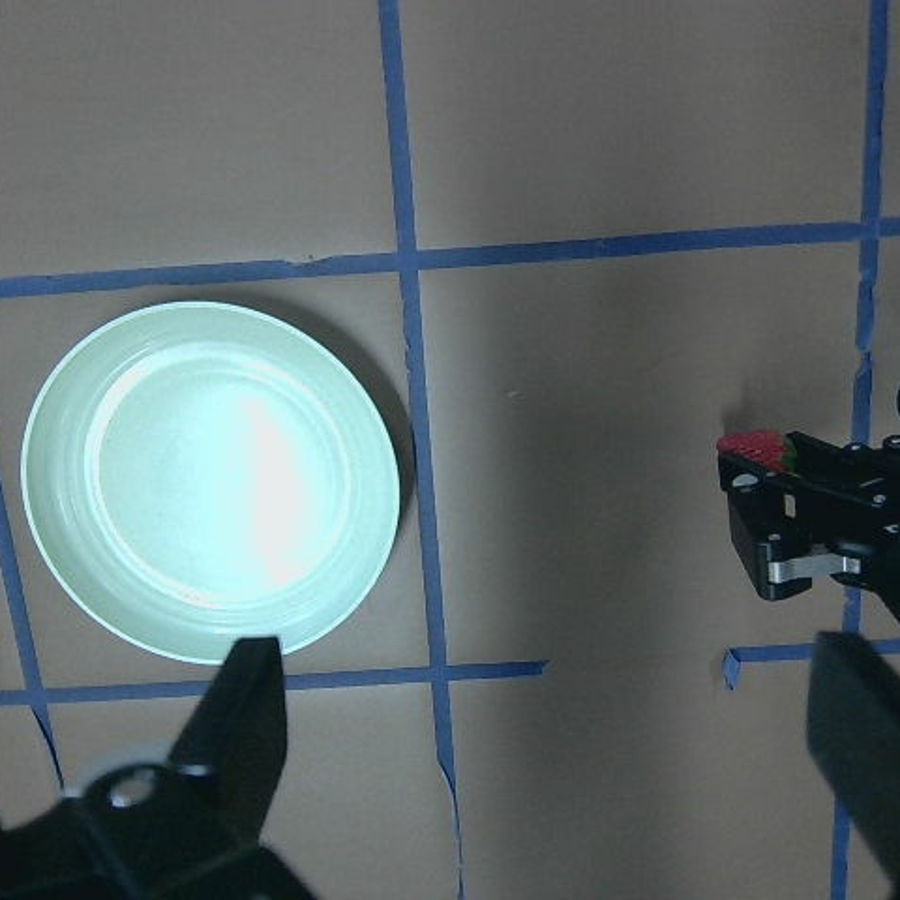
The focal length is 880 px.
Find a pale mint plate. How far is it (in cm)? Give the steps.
Position in the image: (210, 486)
Opposite edges: (26, 509), (393, 451)
Size in the image = √((393 - 26)² + (509 - 451)²) = 372 px
True size ≈ 19.5 cm
Distance = focal length · true size / size in the image = 880 · 19.5 / 372 = 46.1 cm
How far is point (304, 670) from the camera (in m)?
0.51
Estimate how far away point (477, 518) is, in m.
0.49
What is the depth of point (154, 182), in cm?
44.0
